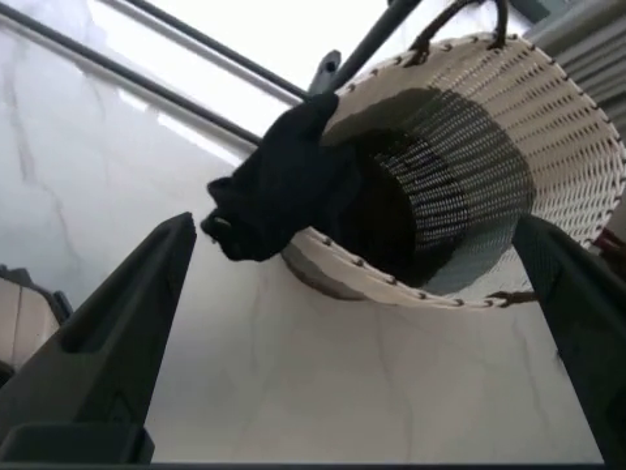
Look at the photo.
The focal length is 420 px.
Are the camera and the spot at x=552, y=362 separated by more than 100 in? Nope
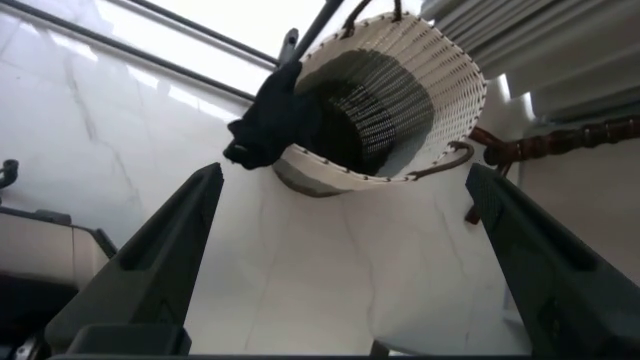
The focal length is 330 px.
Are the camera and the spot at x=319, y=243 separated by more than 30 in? Yep
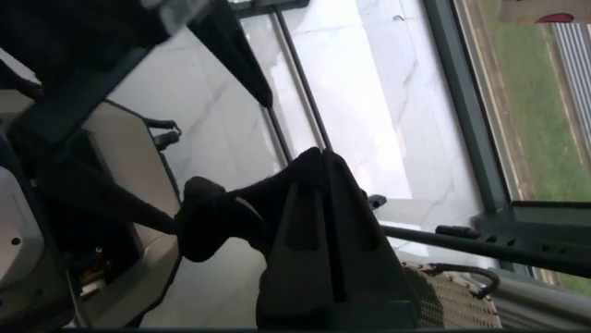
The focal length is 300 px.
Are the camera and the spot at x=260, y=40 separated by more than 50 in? Nope
